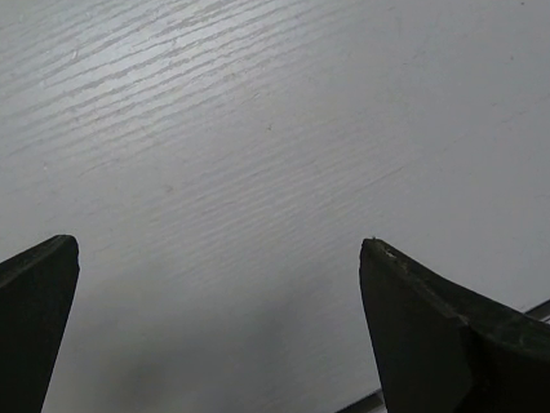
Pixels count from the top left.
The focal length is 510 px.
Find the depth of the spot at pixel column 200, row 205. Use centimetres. About 23.6cm.
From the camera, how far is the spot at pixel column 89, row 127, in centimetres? About 22.5cm.
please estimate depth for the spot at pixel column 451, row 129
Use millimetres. About 254mm.
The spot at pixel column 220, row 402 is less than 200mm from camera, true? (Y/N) N.
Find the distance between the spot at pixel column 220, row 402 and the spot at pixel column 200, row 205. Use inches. About 3.7in.
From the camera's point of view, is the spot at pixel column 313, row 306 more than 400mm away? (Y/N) N.
